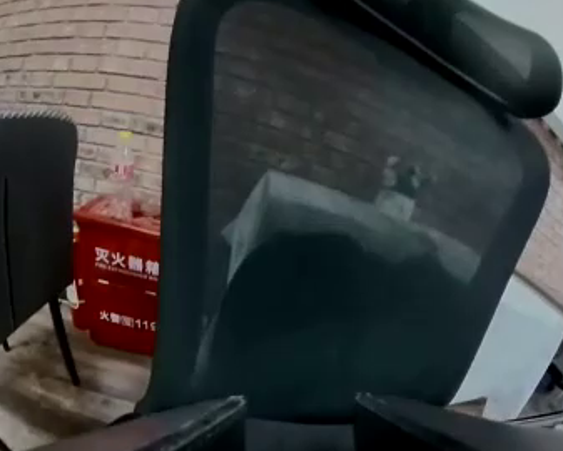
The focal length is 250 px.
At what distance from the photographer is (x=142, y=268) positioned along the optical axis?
72.5 centimetres

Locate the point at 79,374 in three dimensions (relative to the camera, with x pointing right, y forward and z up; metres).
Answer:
(-0.759, 0.681, -0.508)

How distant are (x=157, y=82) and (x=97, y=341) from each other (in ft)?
3.24

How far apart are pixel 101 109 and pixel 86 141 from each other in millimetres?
121

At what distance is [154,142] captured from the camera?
2.588ft

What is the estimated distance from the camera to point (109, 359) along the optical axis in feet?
2.57

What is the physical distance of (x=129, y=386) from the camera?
70.4 centimetres

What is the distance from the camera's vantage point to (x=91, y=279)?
2.440 feet

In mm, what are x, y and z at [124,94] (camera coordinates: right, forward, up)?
(-500, 729, 439)

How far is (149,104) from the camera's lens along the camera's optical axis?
29.47 inches

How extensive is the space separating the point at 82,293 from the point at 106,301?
12.5 centimetres

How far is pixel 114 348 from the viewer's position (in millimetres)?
842

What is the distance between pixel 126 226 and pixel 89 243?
163mm

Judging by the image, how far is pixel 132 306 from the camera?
0.78 metres

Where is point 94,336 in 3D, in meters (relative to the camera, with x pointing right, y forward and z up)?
(-0.777, 0.834, -0.418)

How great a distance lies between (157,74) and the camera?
0.72 meters
